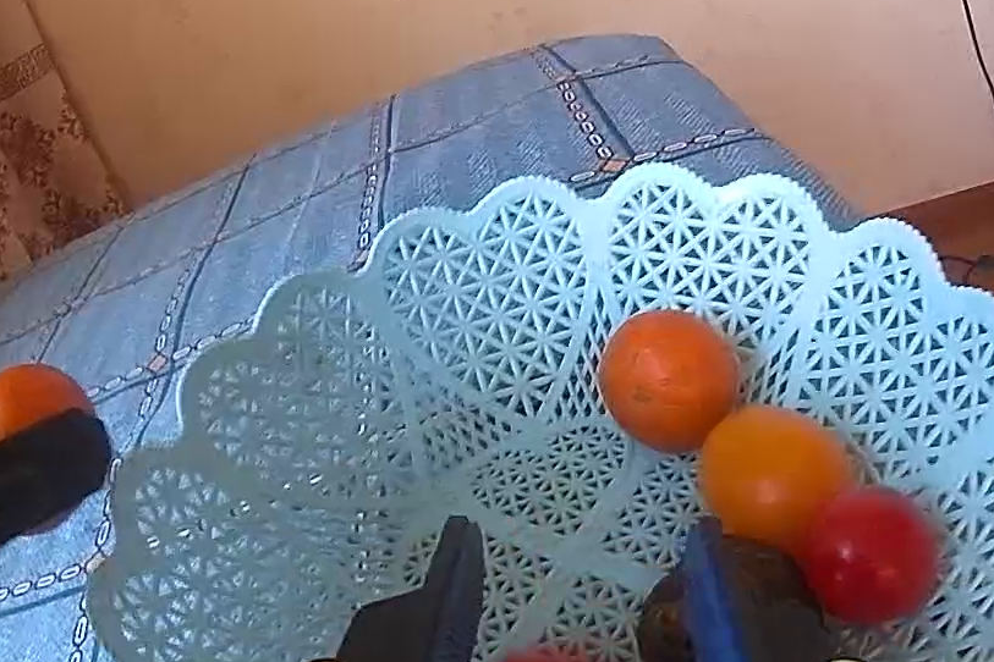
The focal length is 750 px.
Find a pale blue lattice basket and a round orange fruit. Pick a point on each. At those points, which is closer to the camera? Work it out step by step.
Pale blue lattice basket: pixel (405, 392), depth ≈ 23.2 cm
Round orange fruit: pixel (670, 370), depth ≈ 19.3 cm
Compare the depths: 19.3 < 23.2
Closer: round orange fruit
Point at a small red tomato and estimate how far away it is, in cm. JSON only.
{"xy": [867, 557], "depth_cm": 13.0}
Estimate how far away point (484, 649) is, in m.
0.172
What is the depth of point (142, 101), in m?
1.035
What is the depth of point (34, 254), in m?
0.801
